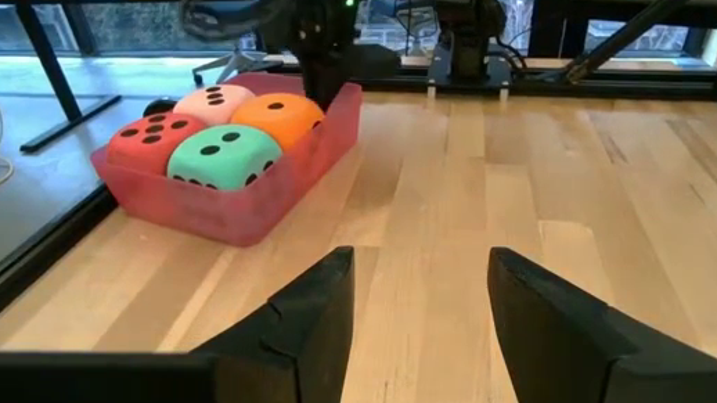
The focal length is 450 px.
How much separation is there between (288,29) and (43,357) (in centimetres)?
44.4

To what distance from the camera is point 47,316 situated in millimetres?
365

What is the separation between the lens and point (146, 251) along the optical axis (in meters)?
0.420

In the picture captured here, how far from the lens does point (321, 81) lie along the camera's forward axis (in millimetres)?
489

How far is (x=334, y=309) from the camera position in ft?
0.258

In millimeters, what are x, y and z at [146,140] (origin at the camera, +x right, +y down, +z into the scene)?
(-195, -56, 417)

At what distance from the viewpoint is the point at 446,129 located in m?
0.572

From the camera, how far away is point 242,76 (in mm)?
605

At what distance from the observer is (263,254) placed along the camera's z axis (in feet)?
1.340

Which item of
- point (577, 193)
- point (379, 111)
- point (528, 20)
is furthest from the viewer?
point (528, 20)

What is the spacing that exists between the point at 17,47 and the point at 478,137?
4152mm

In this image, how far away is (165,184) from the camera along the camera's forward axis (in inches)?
15.61

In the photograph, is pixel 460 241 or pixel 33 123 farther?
pixel 33 123

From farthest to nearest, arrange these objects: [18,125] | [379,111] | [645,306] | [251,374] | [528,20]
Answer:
[18,125] → [528,20] → [379,111] → [645,306] → [251,374]

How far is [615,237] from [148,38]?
11.728ft

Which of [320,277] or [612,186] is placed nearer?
[320,277]

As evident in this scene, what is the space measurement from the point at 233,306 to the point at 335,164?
0.710ft

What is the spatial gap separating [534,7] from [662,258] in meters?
0.820

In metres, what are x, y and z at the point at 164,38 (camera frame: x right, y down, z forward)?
(-1.403, -1.182, 3.247)

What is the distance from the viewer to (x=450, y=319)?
0.336m

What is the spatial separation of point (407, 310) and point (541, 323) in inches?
10.82

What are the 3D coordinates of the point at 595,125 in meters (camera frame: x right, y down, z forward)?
(0.305, -0.098, 0.559)

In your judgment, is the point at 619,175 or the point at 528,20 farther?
the point at 528,20
